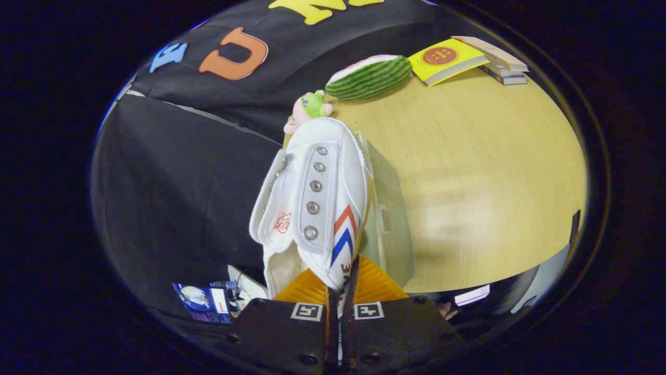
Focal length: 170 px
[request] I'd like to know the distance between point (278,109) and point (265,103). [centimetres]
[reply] 5.3 cm
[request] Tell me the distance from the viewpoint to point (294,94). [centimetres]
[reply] 42.3 cm
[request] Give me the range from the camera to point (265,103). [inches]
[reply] 17.5 in
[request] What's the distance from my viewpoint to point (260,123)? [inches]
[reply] 20.2 in
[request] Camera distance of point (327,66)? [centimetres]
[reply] 32.9 cm
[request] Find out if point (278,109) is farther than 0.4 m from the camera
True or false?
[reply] true
